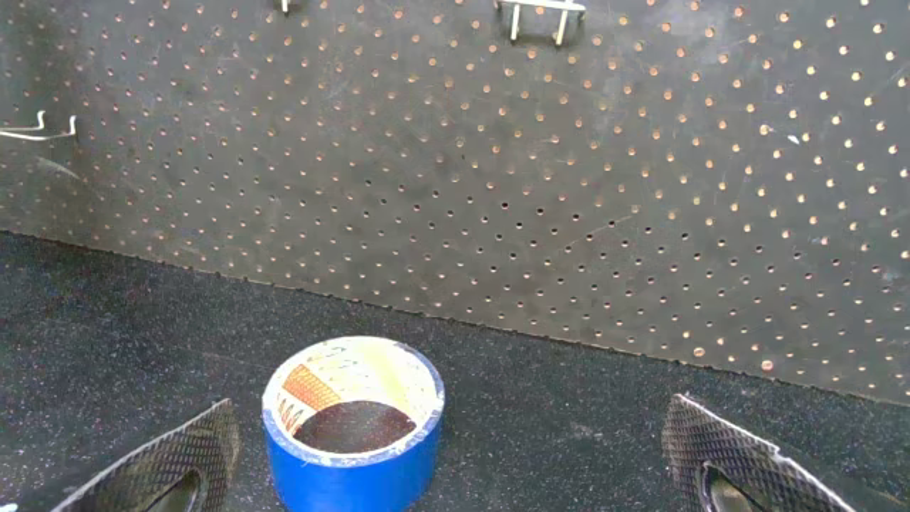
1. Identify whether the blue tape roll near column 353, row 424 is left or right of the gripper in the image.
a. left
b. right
a
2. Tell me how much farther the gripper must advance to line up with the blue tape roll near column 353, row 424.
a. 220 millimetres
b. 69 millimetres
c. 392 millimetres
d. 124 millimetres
d
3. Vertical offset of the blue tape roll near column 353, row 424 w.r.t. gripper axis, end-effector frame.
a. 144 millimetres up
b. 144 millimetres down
b
